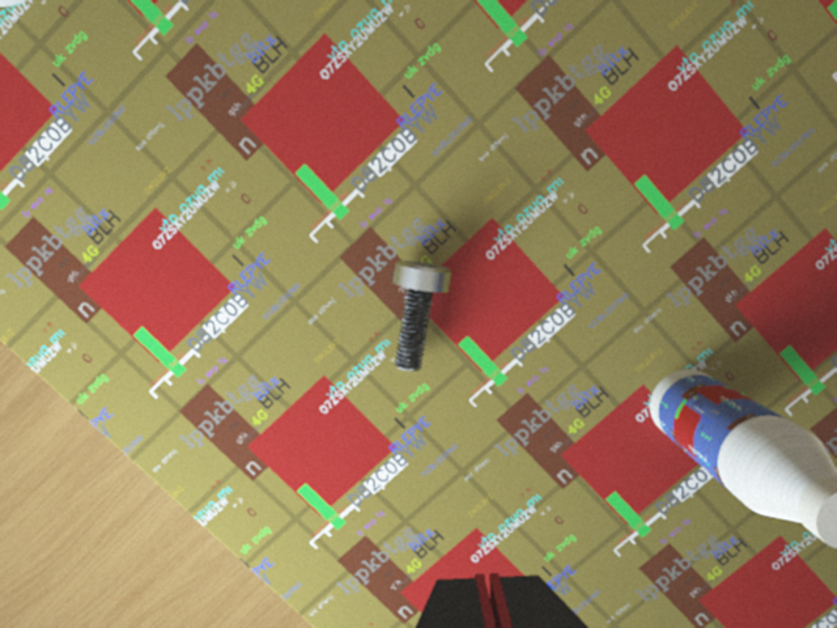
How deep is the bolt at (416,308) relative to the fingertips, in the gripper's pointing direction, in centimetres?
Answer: About 31 cm, forward only.
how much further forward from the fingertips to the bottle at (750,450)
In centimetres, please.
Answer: Roughly 22 cm.
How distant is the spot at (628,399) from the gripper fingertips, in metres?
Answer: roughly 0.37 m
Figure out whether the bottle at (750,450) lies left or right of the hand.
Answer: That's right.
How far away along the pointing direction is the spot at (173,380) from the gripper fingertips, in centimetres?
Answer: 34 cm more.
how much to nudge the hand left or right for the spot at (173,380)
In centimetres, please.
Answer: Best guess: 18 cm to the left.
